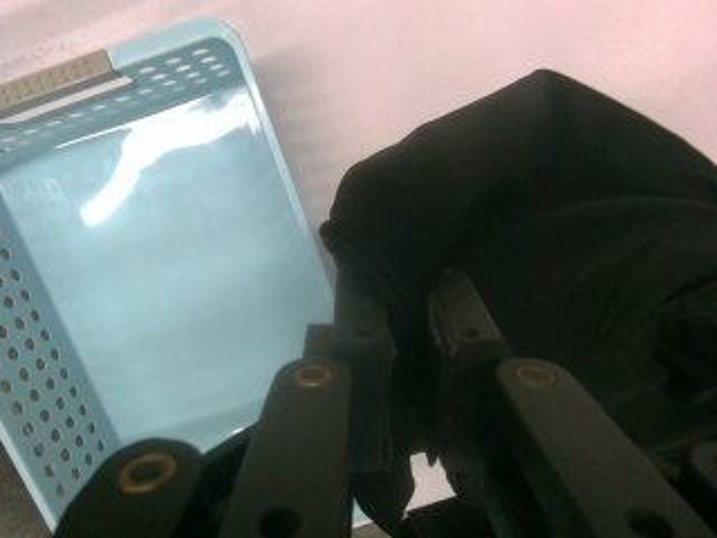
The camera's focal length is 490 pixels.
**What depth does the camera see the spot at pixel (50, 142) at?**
308 mm

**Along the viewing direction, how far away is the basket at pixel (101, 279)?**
340 mm

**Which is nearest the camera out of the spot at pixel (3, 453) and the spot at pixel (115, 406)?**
The spot at pixel (115, 406)

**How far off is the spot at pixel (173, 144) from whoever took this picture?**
323 mm

